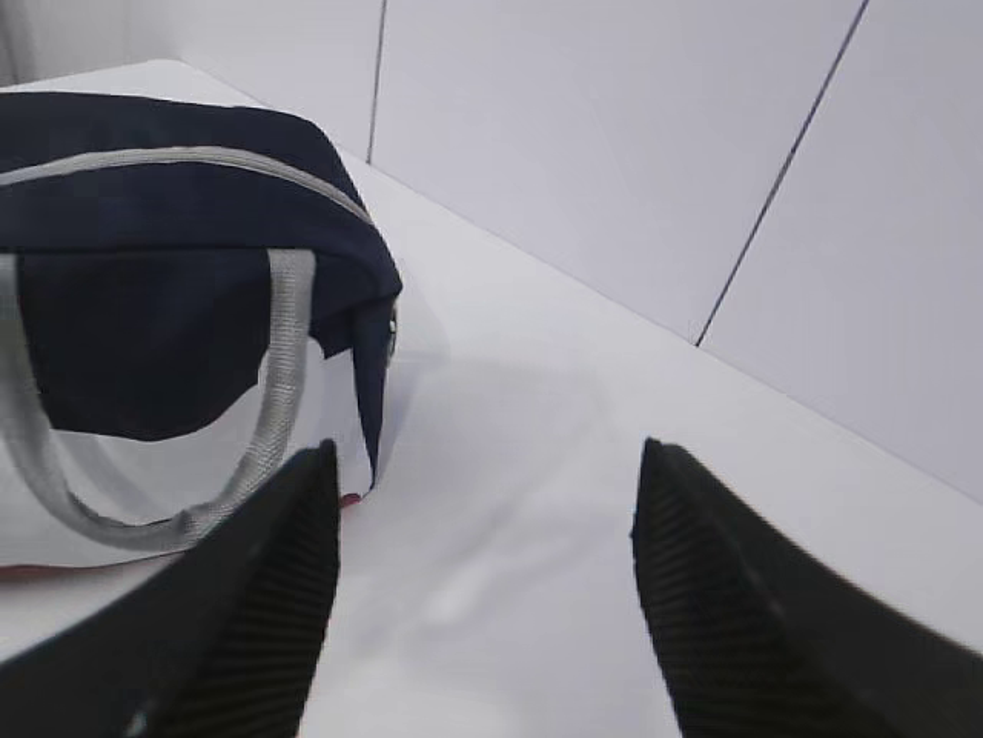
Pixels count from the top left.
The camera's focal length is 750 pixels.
Question: Determine if the end effector, advanced 50 cm along its pointing direction, would still be short of the bag at (200, 280).
Answer: no

Question: How far across, left or right, is the bag at (200, 280) from the jaws in cm?
Answer: Probably 11.6 cm to the left.

